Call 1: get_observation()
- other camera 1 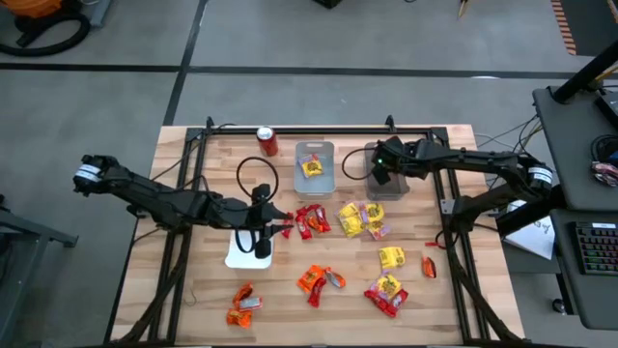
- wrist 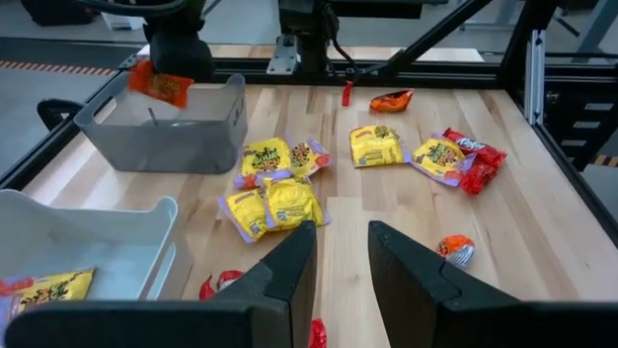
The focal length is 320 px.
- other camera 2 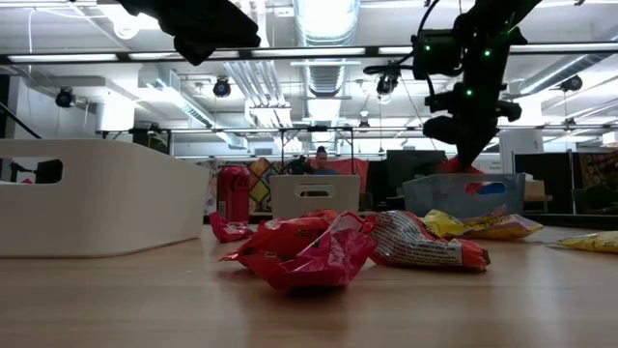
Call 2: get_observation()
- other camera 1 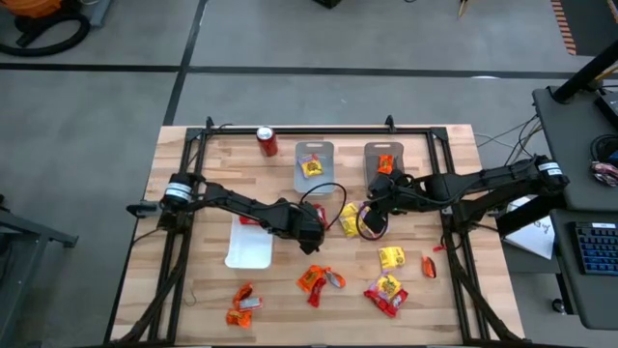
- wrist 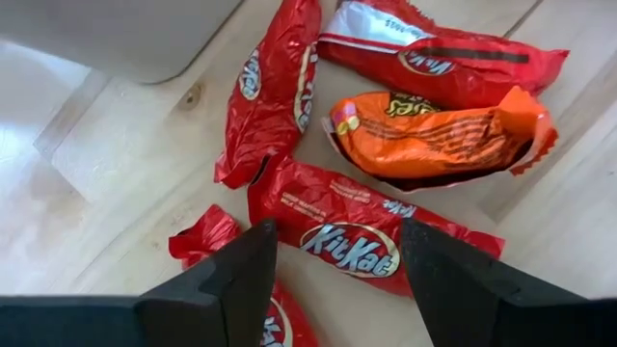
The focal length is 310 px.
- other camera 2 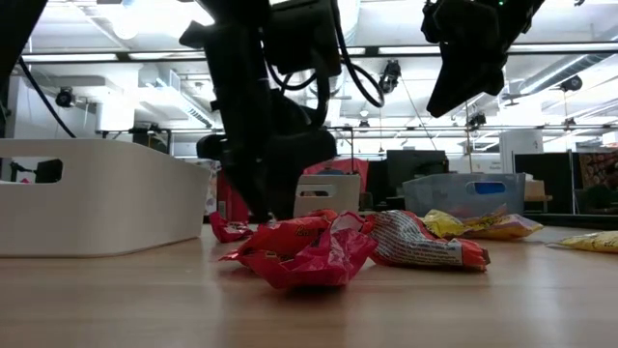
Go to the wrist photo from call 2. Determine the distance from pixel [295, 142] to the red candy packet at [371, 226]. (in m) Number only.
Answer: 0.042
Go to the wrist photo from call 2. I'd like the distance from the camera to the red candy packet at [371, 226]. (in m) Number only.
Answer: 0.108
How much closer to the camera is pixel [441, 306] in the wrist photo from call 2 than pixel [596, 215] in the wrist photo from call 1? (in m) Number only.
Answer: 0.289
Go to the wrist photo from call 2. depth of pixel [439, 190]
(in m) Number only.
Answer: 0.120
